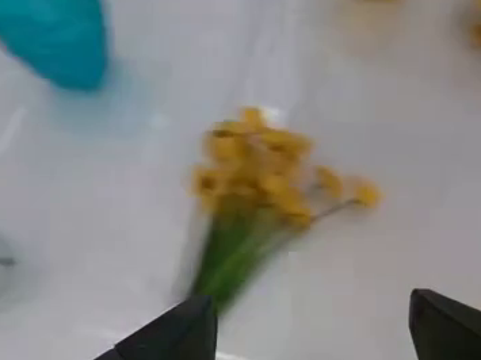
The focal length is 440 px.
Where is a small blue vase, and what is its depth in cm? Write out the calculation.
Position in the image: (45, 25)
Edges: (0, 41), (107, 41)
Span in the image = 107 - 0 = 107 px
Physical span ~ 7.6 cm
Depth = focal length * physical span / span in the image = 440 * 7.6 / 107 = 31.3 cm
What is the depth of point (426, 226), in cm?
34.7
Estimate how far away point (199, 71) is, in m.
0.39
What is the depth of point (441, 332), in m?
0.09
